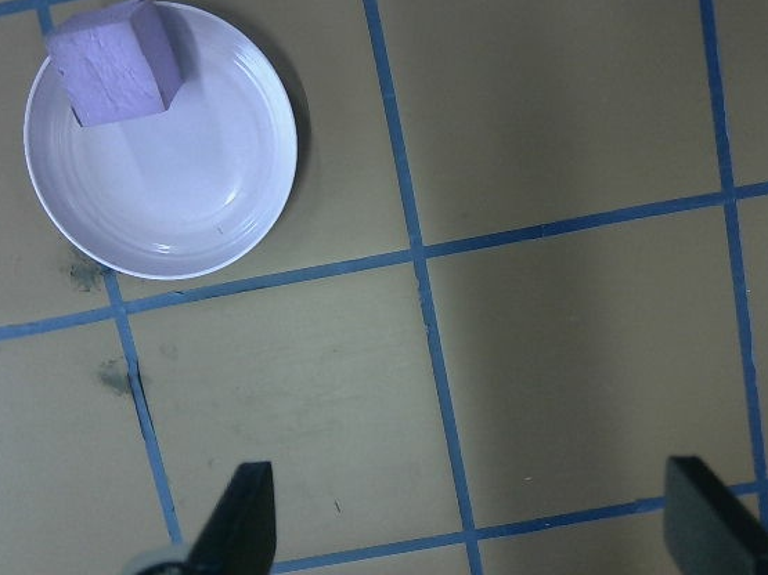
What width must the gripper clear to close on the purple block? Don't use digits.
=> eight centimetres
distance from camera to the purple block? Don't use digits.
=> forty-one centimetres
